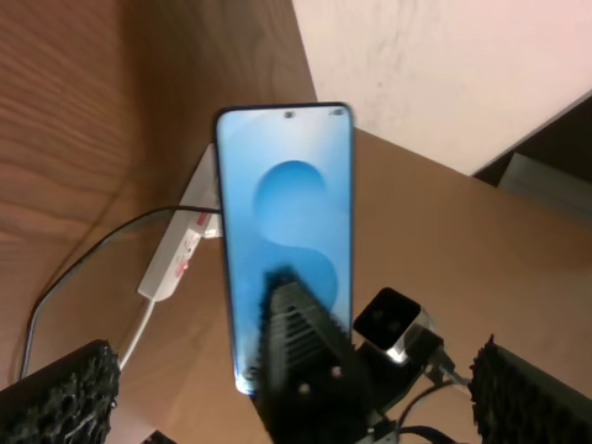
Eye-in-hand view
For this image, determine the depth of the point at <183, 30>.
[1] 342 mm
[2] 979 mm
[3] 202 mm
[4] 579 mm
[1]
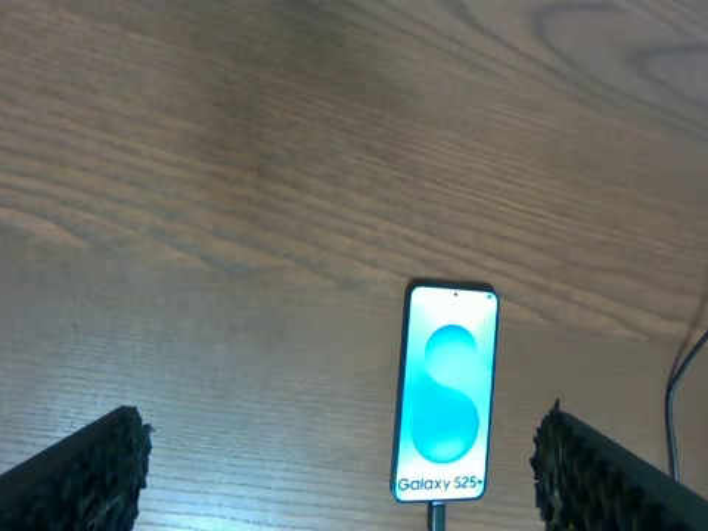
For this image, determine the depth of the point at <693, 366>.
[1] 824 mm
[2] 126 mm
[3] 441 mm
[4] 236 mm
[3]
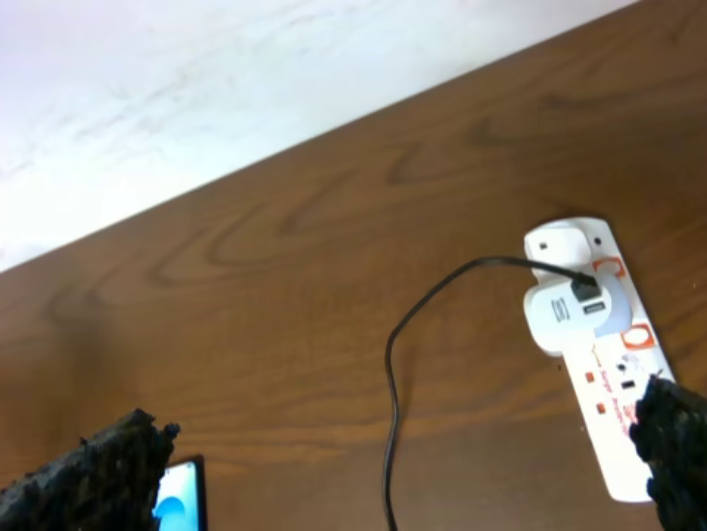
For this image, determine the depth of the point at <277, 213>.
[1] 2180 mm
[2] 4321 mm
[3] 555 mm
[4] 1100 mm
[3]
